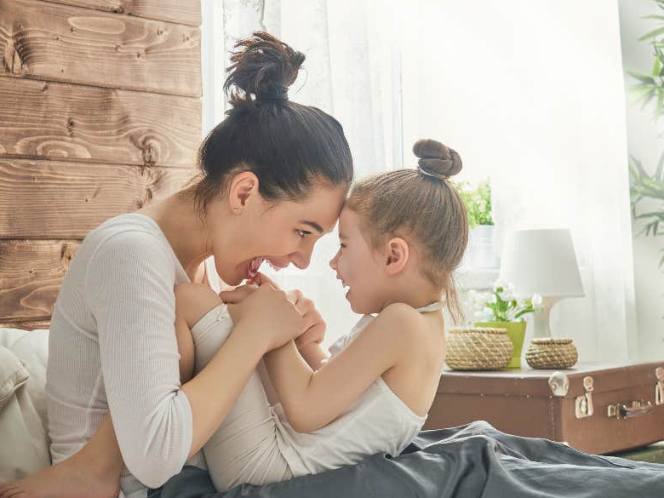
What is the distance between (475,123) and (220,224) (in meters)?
2.07

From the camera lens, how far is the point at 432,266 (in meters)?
1.95

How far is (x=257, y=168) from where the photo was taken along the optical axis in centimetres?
176

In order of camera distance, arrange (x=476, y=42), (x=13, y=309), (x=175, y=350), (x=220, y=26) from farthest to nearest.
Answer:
(x=476, y=42) > (x=220, y=26) > (x=13, y=309) > (x=175, y=350)

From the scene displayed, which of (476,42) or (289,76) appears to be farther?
(476,42)

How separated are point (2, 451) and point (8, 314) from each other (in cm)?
56

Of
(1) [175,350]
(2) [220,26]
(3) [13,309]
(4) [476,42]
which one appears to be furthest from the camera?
(4) [476,42]

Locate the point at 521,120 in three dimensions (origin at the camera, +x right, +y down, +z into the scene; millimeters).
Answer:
(671, -456, 3848)

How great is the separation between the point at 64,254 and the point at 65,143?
23cm

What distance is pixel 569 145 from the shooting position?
3.90 metres

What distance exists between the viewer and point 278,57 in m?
1.81

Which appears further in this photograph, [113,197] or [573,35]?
[573,35]

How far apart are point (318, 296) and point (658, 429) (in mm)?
1049

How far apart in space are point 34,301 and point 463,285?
1514 mm

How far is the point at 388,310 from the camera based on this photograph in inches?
71.8

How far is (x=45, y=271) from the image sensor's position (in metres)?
2.29

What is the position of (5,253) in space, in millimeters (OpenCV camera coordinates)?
(-651, 9, 2229)

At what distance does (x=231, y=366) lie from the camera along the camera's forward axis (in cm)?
160

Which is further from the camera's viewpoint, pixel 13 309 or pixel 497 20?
pixel 497 20

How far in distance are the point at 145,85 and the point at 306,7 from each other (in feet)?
2.17

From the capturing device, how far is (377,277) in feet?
6.39

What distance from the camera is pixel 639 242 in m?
4.18

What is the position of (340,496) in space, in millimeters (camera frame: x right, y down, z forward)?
(13, 364, 1603)
